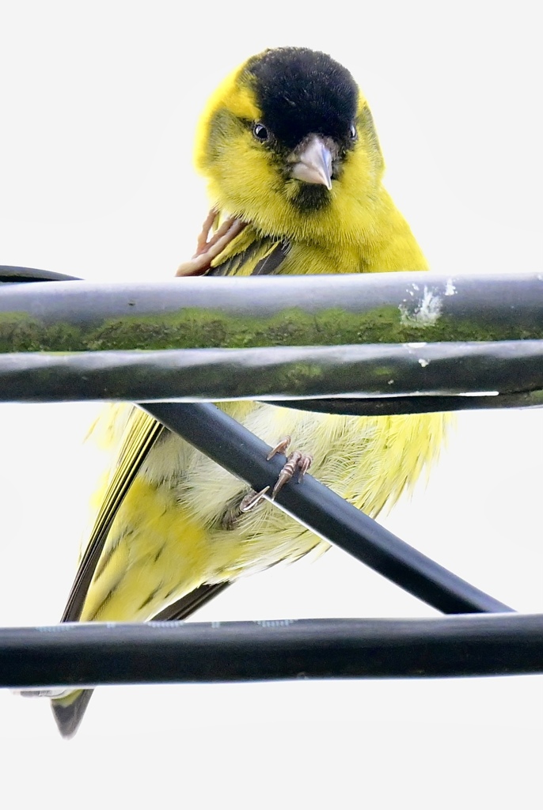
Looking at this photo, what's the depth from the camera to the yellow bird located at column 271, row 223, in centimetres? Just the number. 21.3
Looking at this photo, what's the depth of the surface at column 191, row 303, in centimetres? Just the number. 11.8
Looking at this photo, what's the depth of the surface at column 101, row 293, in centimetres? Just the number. 11.8
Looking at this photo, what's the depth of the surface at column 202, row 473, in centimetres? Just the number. 21.6
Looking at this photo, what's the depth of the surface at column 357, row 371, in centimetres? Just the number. 11.9
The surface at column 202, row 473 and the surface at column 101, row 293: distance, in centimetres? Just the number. 9.9
